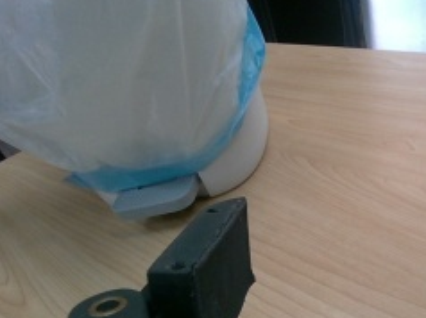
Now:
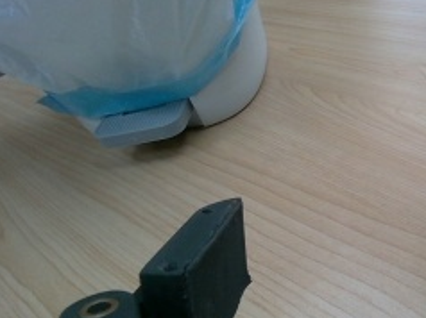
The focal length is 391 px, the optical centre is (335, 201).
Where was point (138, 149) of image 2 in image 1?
[151, 219]
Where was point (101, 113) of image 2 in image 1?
[118, 188]
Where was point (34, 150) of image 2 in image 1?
[55, 220]
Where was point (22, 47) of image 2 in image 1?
[55, 137]
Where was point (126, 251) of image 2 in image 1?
hidden
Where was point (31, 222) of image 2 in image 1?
[51, 290]
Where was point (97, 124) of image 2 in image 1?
[115, 197]
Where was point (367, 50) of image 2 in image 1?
[359, 122]
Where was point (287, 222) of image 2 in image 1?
[285, 288]
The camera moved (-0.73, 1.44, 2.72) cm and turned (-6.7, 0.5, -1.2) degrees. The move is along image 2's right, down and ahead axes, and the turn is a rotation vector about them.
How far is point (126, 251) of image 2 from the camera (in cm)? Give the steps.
Match in image 1: hidden, so can't triangulate
Depth ≈ 23.8 cm
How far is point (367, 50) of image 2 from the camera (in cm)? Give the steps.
Match in image 1: (359, 122)
Lens distortion: small
Without the rotation = (359, 122) rotated by (6.7, -0.5, 1.2) degrees = (358, 74)
Disparity in y = 74 − 50 = 24 px
Pixels from centre = 74 − 201 = -127 px
Depth = (focal length × move down − pixels from centre × move ahead) ÷ disparity = (391 × 1.44 − (-127) × 2.72) ÷ 24 = (563.04 − (-345.44)) ÷ 24 = 908.48 ÷ 24 = 37.9 cm
